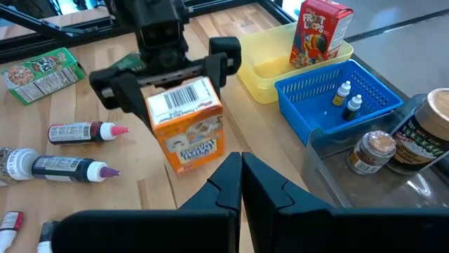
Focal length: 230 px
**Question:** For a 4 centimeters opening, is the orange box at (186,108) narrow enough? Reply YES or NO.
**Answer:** NO

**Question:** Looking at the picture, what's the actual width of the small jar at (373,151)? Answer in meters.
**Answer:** About 0.040 meters.

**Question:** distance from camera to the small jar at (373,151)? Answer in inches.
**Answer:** The camera is 11.0 inches from the small jar at (373,151).

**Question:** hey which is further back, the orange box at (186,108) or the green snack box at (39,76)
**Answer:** The farther one is the green snack box.

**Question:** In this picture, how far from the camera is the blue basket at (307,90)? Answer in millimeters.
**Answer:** Roughly 392 millimeters.

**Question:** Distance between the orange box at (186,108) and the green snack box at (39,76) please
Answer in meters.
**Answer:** About 0.377 meters, straight-line.

